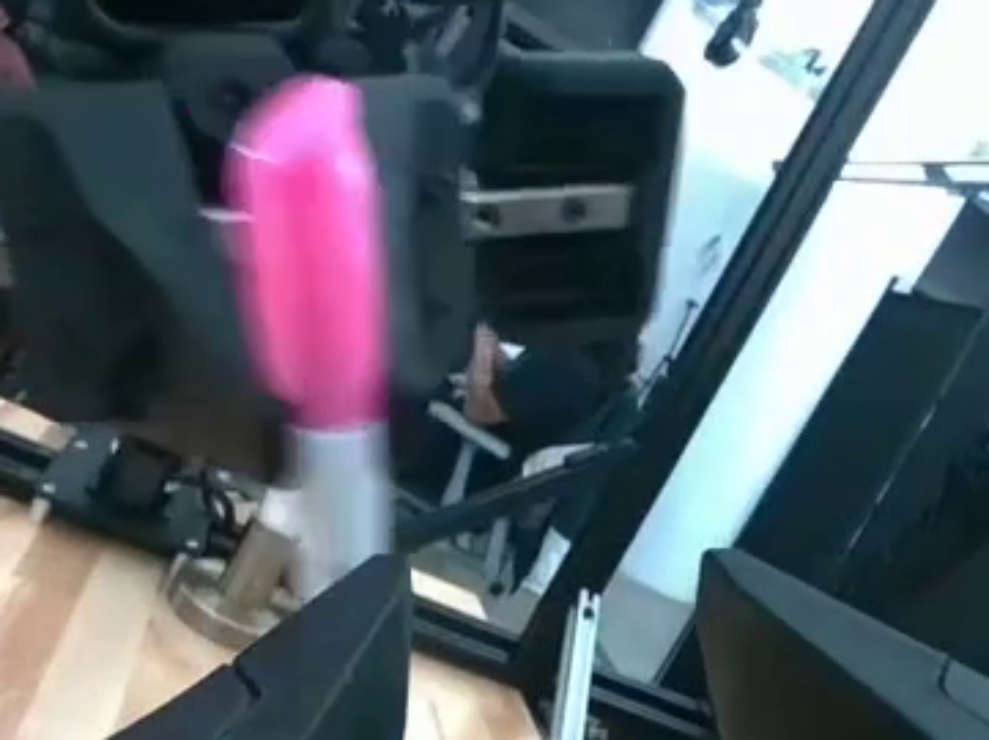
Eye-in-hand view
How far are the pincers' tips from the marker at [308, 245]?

5.1 cm.

